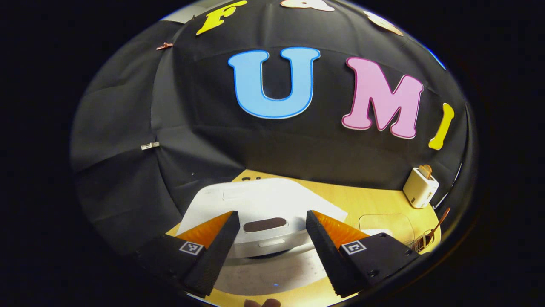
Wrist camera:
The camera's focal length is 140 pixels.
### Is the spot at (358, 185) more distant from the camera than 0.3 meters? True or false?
True

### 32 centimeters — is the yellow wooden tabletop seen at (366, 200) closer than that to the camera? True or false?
False

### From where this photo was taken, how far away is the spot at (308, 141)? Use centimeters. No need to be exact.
51 centimeters

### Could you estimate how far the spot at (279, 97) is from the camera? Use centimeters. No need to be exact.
43 centimeters

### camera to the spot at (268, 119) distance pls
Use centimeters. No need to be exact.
50 centimeters

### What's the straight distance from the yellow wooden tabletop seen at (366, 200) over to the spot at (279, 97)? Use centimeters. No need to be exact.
61 centimeters

